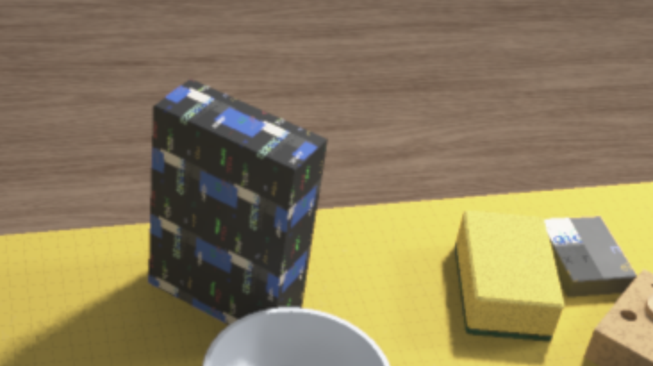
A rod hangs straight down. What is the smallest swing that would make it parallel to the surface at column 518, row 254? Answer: 90 degrees
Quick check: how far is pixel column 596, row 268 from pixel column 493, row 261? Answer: 9.4 cm
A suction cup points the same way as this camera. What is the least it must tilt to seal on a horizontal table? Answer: 52 degrees
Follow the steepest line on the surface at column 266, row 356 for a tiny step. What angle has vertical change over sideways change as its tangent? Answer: 45 degrees
